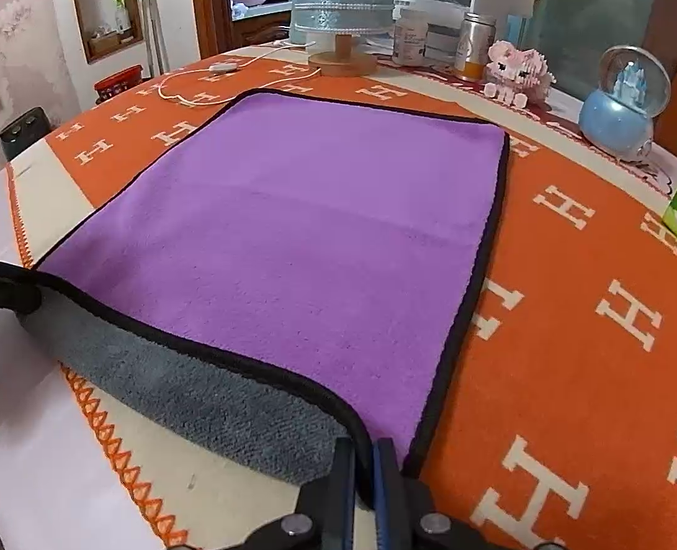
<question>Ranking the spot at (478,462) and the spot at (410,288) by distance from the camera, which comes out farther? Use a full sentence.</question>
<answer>For the spot at (478,462) versus the spot at (410,288), the deeper object is the spot at (410,288).</answer>
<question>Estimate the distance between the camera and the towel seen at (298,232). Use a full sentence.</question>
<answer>The depth of the towel seen at (298,232) is 9.1 inches.</answer>
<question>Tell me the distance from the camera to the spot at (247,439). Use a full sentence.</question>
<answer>The spot at (247,439) appears at a camera distance of 5.5 inches.</answer>
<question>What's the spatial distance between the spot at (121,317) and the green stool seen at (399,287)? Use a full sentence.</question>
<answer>I don't see a green stool.</answer>
